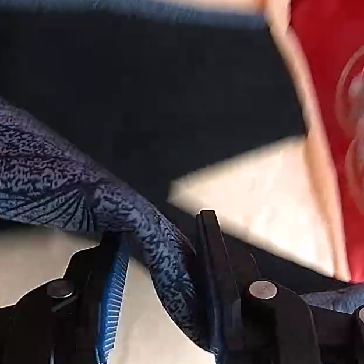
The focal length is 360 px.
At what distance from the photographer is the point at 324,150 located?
37.4cm

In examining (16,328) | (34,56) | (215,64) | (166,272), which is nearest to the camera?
(16,328)

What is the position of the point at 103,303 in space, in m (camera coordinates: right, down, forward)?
(-0.018, 0.029, 0.080)

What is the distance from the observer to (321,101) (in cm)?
37.3

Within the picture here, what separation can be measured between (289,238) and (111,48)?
0.810ft

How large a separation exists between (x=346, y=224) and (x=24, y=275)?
336 millimetres

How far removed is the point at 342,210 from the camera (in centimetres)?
37.9

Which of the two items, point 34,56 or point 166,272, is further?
point 34,56

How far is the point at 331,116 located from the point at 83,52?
273 millimetres

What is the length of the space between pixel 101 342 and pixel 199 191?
21.7 centimetres

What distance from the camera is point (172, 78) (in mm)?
277

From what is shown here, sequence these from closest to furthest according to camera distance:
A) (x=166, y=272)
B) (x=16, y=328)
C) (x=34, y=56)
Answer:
1. (x=16, y=328)
2. (x=166, y=272)
3. (x=34, y=56)

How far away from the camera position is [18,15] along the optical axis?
0.206m

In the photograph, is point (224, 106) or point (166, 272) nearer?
point (166, 272)

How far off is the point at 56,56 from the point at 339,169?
31.1cm

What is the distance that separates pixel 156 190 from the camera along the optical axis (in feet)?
0.858

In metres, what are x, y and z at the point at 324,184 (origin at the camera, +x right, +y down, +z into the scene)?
(0.157, 0.007, 0.372)

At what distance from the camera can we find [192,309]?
0.095 m

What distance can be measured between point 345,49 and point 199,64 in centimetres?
18.0

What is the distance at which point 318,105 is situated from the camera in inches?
14.76

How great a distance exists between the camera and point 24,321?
0.069 meters

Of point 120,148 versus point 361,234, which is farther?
point 361,234

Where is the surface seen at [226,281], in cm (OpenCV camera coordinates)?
(1.1, 2.5, 8.6)
